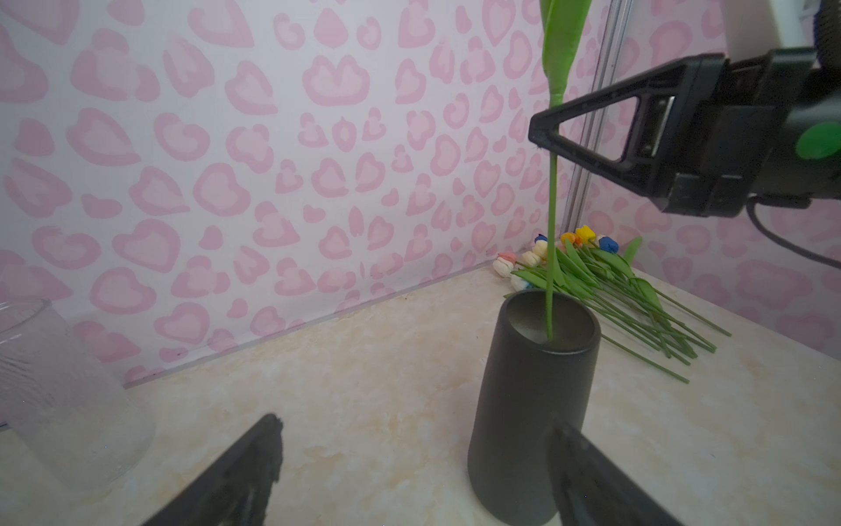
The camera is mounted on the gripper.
The left/right gap between the gripper fingers and the dark cylindrical vase at pixel (538, 375) measures 92 millimetres right.
The dark cylindrical vase at pixel (538, 375) appears at a camera distance of 205 millimetres.
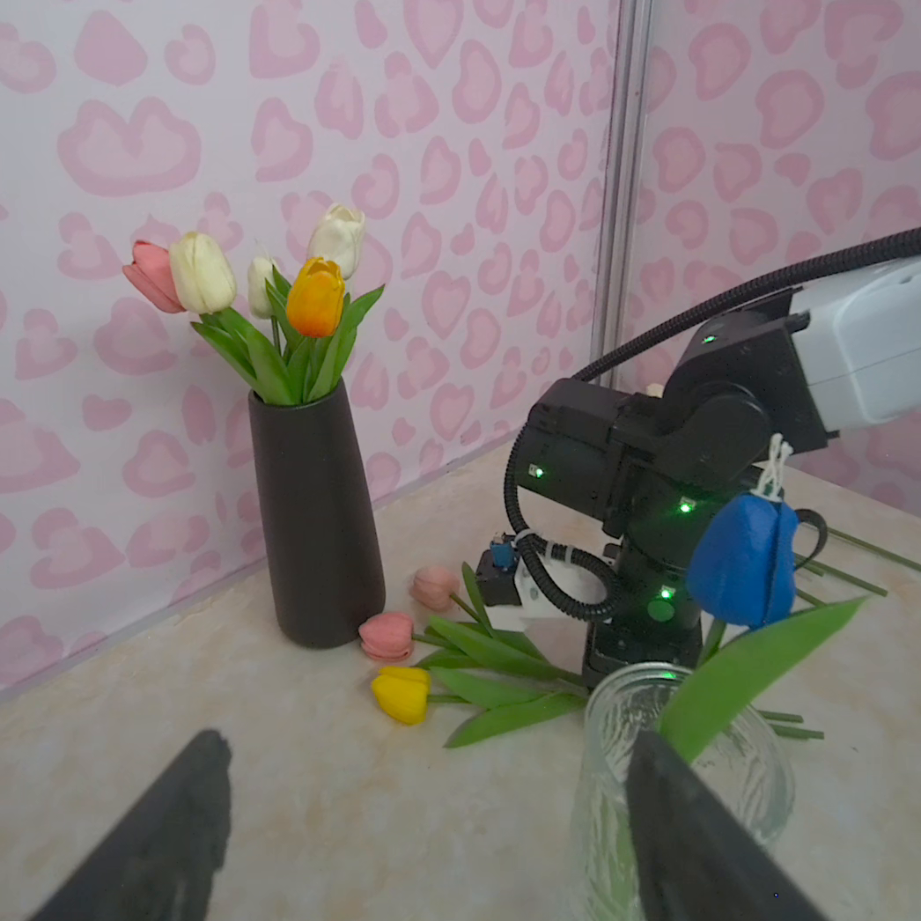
The left/right gap between the gripper fingers and the orange tulip at pixel (317, 291) measures 54 millimetres left.
The orange tulip at pixel (317, 291) appears at a camera distance of 329 millimetres.
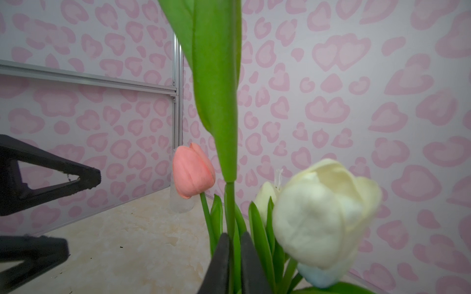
The left/right gap between the gripper fingers and the orange tulip at pixel (193, 168) measures 33 millimetres left.
The orange tulip at pixel (193, 168) appears at a camera distance of 143 millimetres.
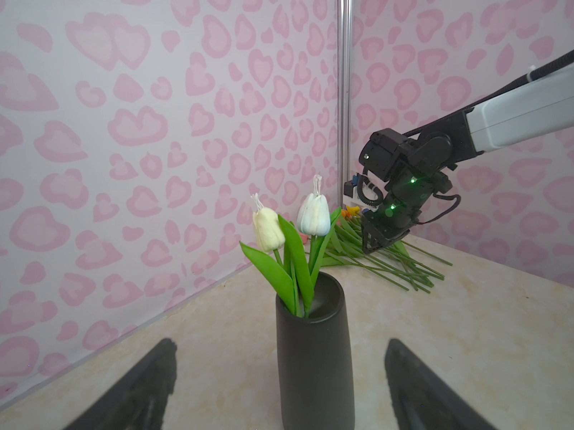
The left/right gap between the gripper fingers and the dark cylindrical vase at pixel (314, 345) measures 36 millimetres right.
The dark cylindrical vase at pixel (314, 345) appears at a camera distance of 227 millimetres.
